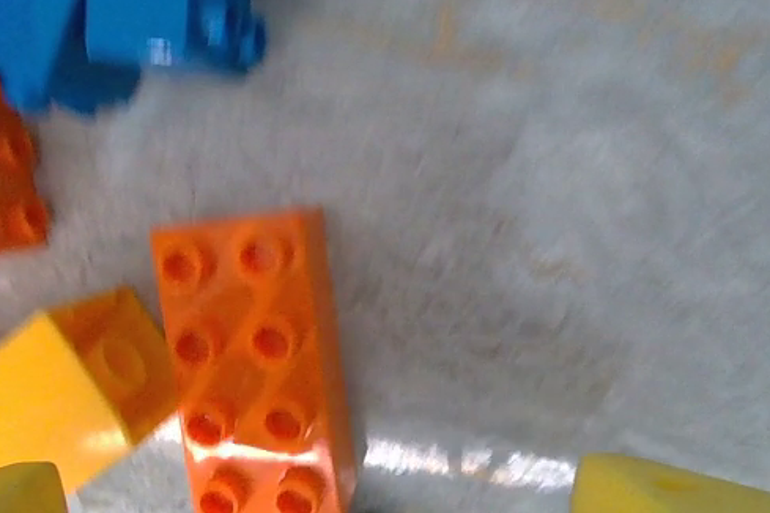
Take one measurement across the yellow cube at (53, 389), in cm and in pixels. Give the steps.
True size ≈ 3.2 cm
Endpoints: (10, 335), (112, 463)
Size in the image = √((112 - 10)² + (463 - 335)²) = 164 px
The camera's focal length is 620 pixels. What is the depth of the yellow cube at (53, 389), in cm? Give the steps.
Depth = focal length × true size / size in the image = 620 × 3.2 / 164 = 12.1 cm
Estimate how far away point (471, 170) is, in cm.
12.5
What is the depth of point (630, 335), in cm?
12.2
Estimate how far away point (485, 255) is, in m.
0.127
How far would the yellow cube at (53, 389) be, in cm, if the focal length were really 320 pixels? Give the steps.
Depth = focal length × true size / size in the image = 320 × 3.2 / 164 = 6.2 cm
